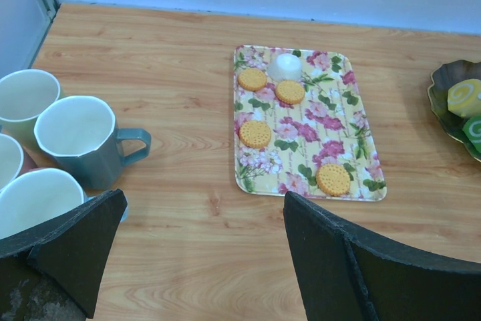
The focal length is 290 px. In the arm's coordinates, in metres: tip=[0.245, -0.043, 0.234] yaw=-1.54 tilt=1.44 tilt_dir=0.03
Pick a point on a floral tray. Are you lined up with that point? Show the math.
Floral tray: at (322, 136)
Where the gripper would land, going straight down: (193, 276)
Error right in the picture ≈ 0.195 m
Error up in the picture ≈ 0.207 m
Picture right, in the arm's axes = (cos(yaw), sin(yaw)) = (cos(-1.54), sin(-1.54)) = (0.031, -1.000)
Picture up, in the arm's axes = (-sin(yaw), cos(yaw)) = (1.000, 0.031)
Move = error right · picture right + error up · picture up = 0.195 · (0.031, -1.000) + 0.207 · (1.000, 0.031) = (0.213, -0.189) m
New position = tip + move = (0.245, -0.043) + (0.213, -0.189) = (0.458, -0.232) m
Length of the move = √(0.213² + (-0.189)²) = 0.285 m
Lined up (within 0.02 m)? 0.285 ≥ 0.02, so no
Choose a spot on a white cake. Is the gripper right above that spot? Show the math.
White cake: at (285, 67)
Where the gripper would land, going straight down: (193, 276)
Error right in the picture ≈ 0.146 m
Error up in the picture ≈ 0.329 m
Picture right, in the arm's axes = (cos(yaw), sin(yaw)) = (cos(-1.54), sin(-1.54)) = (0.031, -1.000)
Picture up, in the arm's axes = (-sin(yaw), cos(yaw)) = (1.000, 0.031)
Move = error right · picture right + error up · picture up = 0.146 · (0.031, -1.000) + 0.329 · (1.000, 0.031) = (0.334, -0.136) m
New position = tip + move = (0.245, -0.043) + (0.334, -0.136) = (0.579, -0.179) m
Length of the move = √(0.334² + (-0.136)²) = 0.361 m
Lined up (within 0.02 m)? 0.361 ≥ 0.02, so no
